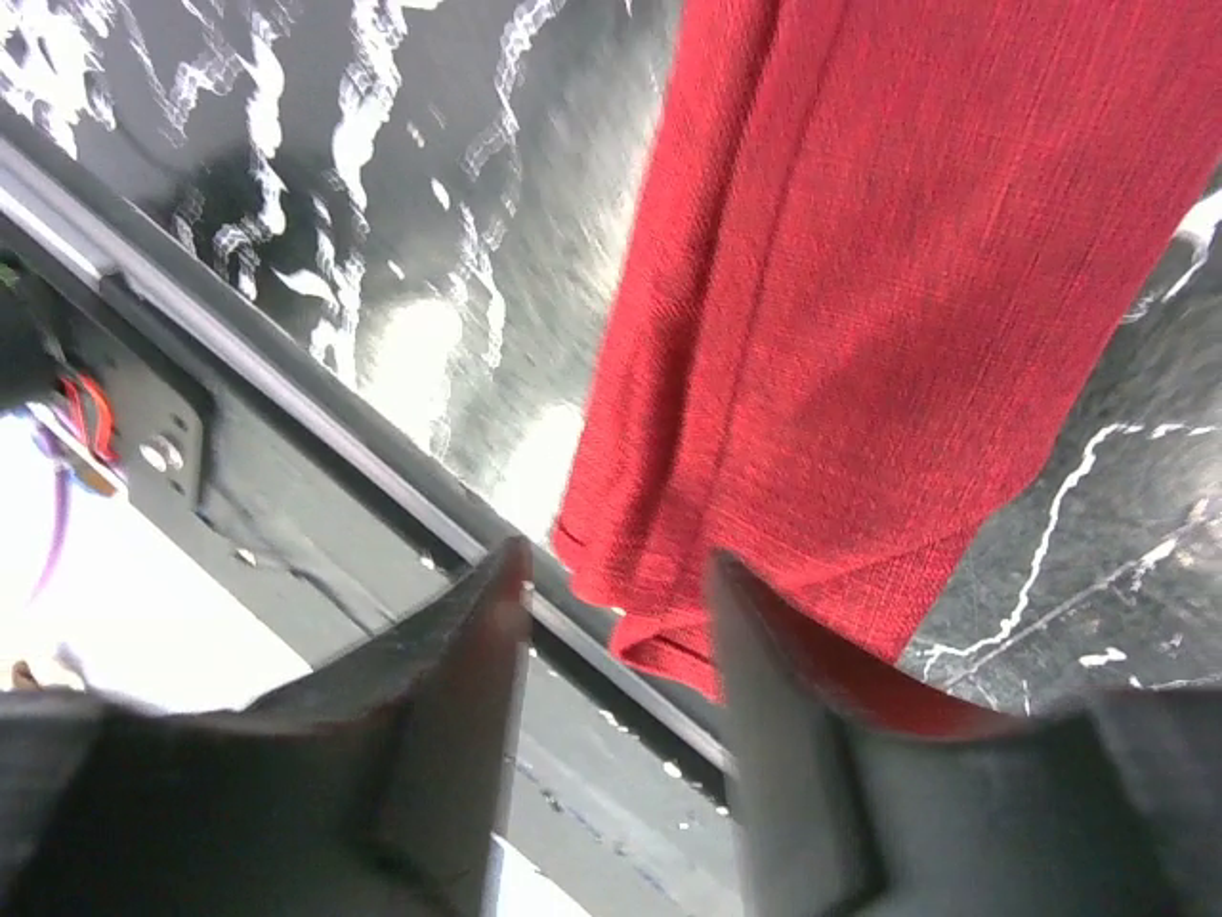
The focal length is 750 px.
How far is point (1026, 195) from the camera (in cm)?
11.4
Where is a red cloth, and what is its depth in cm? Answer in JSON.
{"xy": [913, 201], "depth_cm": 12.2}
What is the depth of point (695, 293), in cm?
15.3
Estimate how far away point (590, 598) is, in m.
0.192
